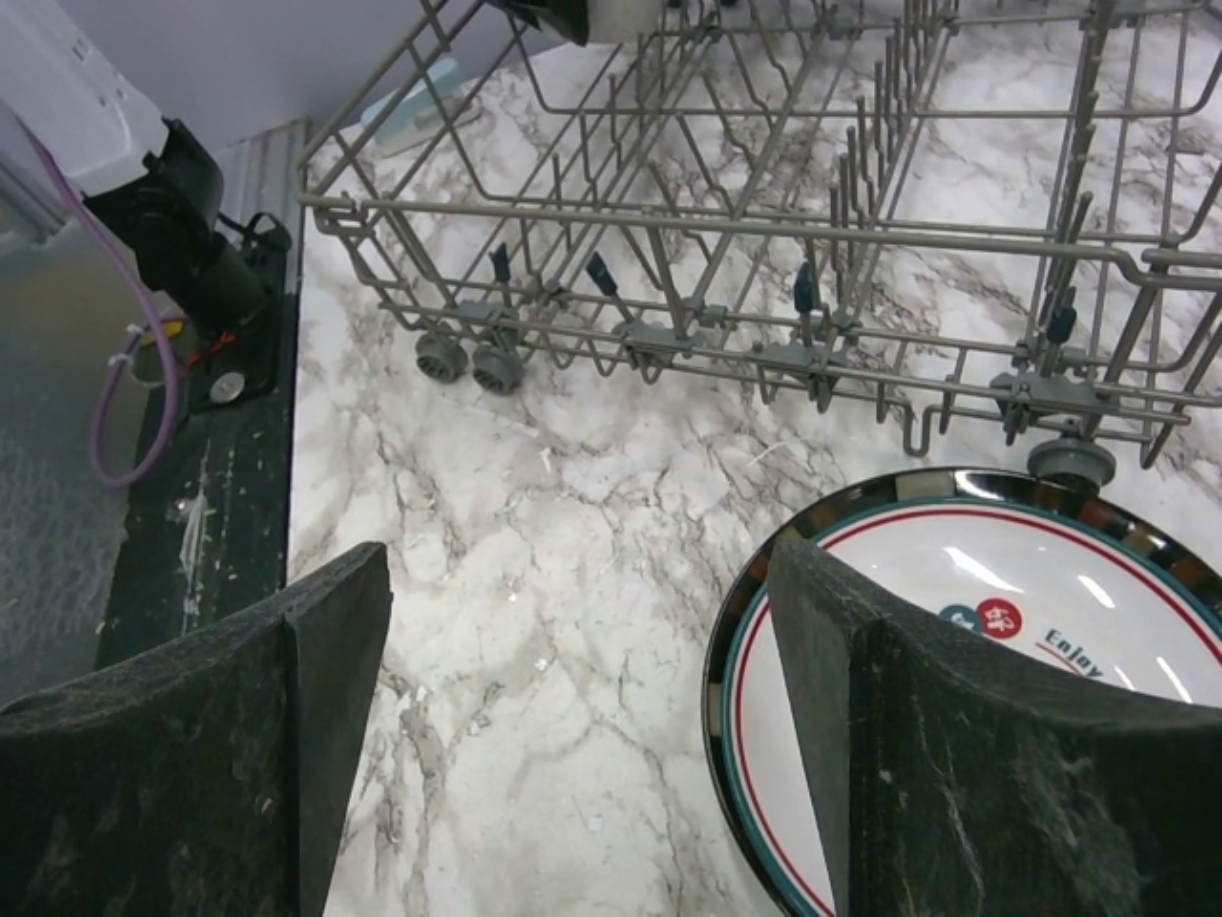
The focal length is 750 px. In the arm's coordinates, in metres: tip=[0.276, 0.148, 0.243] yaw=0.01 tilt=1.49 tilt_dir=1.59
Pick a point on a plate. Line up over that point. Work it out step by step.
Plate: pixel (1033, 564)
Spot straight below the gripper: (704, 773)
Offset right in the picture ≈ 0.151 m
Offset up in the picture ≈ 0.076 m
Picture right, in the arm's axes = (cos(yaw), sin(yaw)) = (cos(0.01), sin(0.01)) = (1.000, 0.010)
Picture up, in the arm's axes = (-sin(yaw), cos(yaw)) = (-0.010, 1.000)
Move = offset right × picture right + offset up × picture up = 0.151 × (1.000, 0.010) + 0.076 × (-0.010, 1.000) = (0.150, 0.078) m
Target = tip + move = (0.276, 0.148) + (0.150, 0.078) = (0.426, 0.226) m
Distance to move = √(0.150² + 0.078²) = 0.169 m
Already lined up (within 0.02 m)? 0.169 ≥ 0.02, so no
